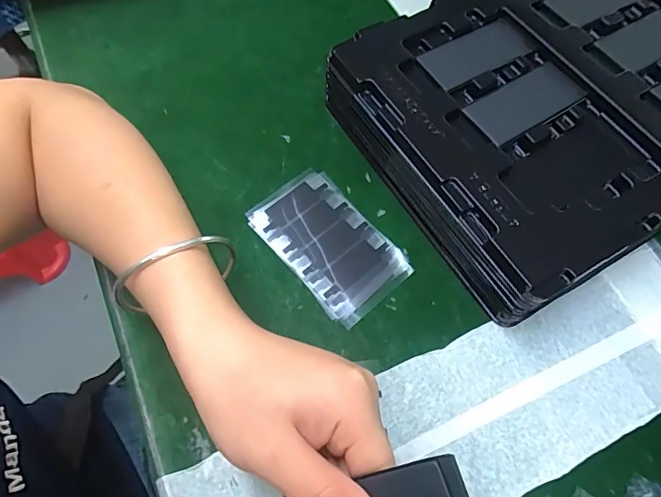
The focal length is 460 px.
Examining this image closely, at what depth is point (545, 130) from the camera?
29.0cm

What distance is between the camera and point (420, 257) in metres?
0.31

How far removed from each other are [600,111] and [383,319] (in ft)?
0.65

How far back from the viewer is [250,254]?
0.31 meters

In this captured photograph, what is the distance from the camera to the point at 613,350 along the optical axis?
28.0cm

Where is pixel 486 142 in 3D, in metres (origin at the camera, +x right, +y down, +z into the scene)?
(0.097, -0.065, 0.281)

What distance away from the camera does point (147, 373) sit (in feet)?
0.89

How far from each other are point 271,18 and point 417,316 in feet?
0.97

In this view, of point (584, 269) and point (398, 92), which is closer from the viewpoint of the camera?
point (584, 269)

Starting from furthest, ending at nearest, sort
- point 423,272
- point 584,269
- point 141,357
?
point 423,272
point 141,357
point 584,269

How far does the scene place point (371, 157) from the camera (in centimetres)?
32.8

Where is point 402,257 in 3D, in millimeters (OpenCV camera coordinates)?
(48, 6, 306)

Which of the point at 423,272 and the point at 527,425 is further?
the point at 423,272

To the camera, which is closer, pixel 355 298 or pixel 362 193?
pixel 355 298

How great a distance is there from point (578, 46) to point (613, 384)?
226 millimetres

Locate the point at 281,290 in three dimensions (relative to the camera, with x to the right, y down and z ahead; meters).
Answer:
(-0.032, 0.027, 0.299)

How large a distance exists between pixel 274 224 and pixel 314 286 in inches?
2.14

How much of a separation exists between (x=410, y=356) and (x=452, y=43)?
0.720ft

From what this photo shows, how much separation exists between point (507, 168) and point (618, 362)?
0.14 meters

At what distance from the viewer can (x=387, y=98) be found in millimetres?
297

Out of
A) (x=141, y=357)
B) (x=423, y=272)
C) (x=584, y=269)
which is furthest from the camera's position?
(x=423, y=272)

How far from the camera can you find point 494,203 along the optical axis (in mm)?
261

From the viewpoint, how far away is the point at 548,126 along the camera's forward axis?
0.29m
